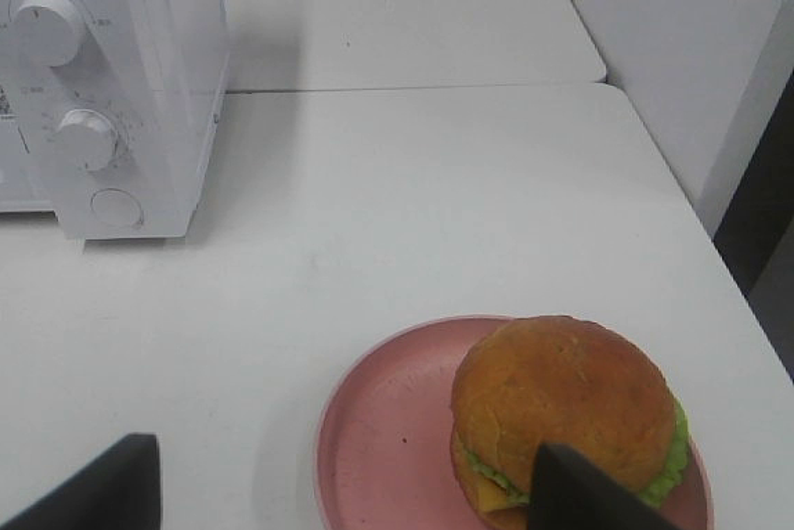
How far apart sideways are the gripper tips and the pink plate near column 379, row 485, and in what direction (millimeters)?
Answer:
20 mm to the right
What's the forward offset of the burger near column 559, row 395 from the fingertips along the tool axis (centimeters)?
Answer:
12.9 cm
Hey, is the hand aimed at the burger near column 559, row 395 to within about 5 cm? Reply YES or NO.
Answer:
NO
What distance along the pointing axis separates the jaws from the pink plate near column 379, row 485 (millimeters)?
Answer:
214 mm
